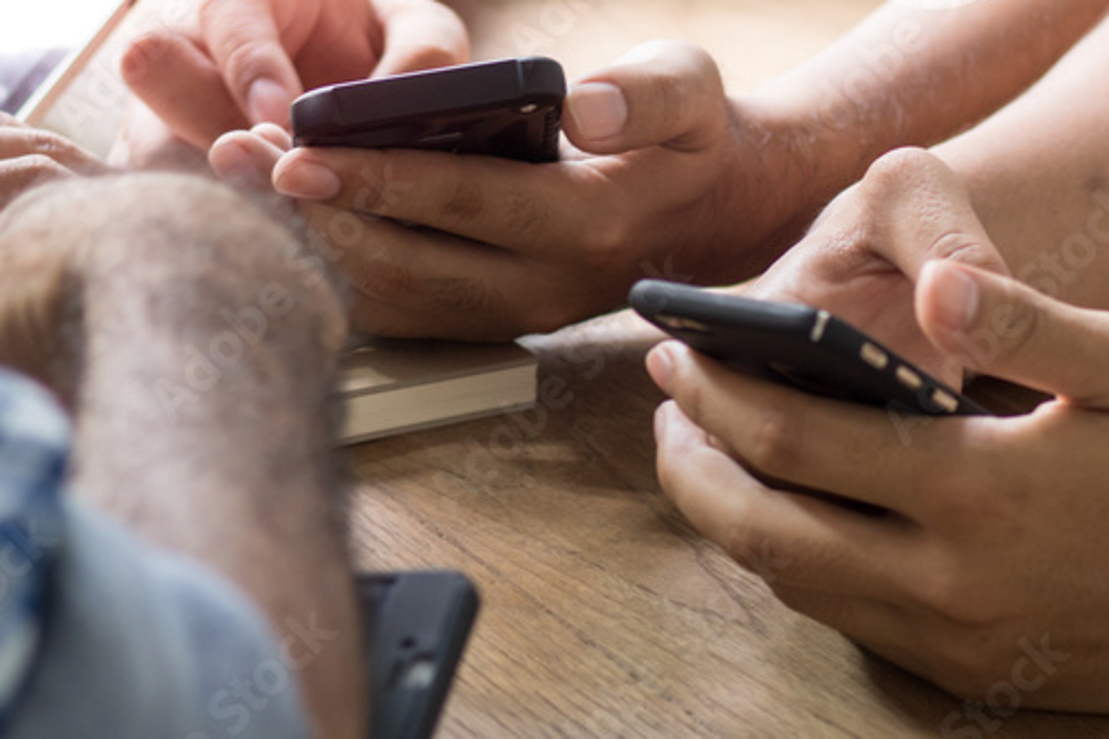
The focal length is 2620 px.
Prompt: What's the depth of the second black smartphone at (794, 347) in this frame (cm)? Answer in a sentence.
Response: The second black smartphone at (794, 347) sits about 68.4 centimetres away.

